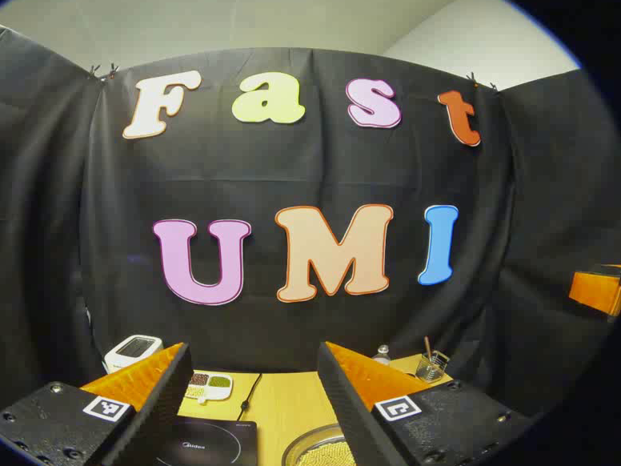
The depth of the surface at x=193, y=233 is 665 mm.
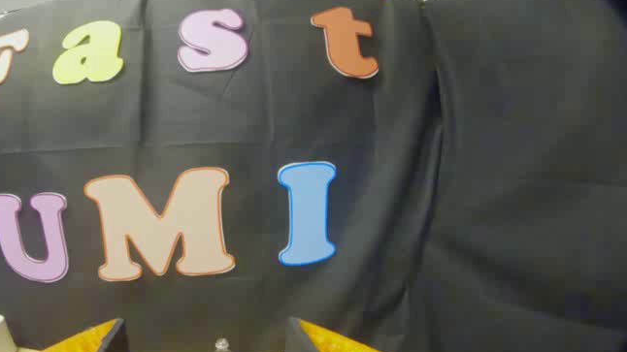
The depth of the surface at x=446, y=287 is 888 mm.
